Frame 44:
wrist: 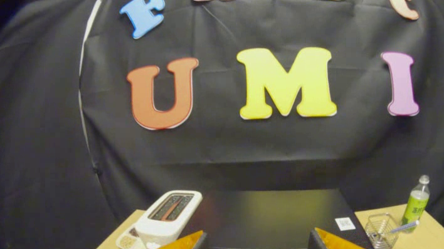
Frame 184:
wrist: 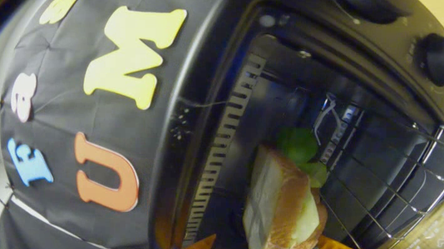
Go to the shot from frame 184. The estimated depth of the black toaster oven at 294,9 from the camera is 5.7 cm.
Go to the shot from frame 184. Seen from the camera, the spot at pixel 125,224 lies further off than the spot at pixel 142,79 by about 10.0 cm.
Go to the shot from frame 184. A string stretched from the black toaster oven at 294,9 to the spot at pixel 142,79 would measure 58.0 cm.
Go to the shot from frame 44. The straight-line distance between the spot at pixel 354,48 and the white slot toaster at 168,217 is 87.7 cm.
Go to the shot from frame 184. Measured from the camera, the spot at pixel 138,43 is 54.6 cm away.
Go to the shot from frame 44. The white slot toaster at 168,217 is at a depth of 39.5 cm.
